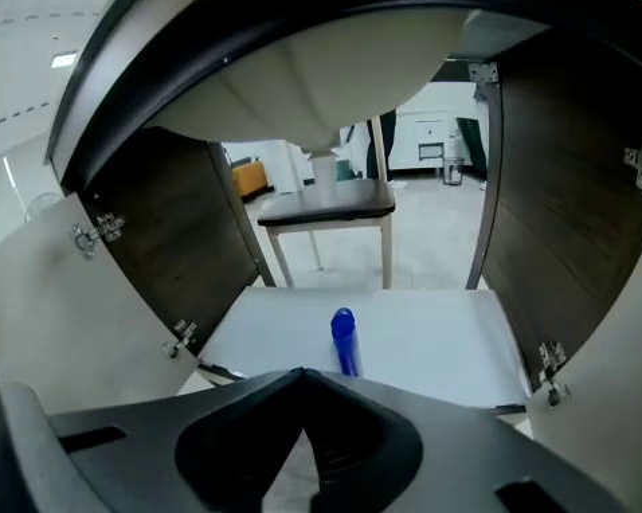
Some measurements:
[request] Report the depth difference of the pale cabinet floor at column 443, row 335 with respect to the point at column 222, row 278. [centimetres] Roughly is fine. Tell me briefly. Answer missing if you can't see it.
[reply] That's about -17 centimeters.
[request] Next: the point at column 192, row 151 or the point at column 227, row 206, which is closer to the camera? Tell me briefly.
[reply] Going with the point at column 192, row 151.
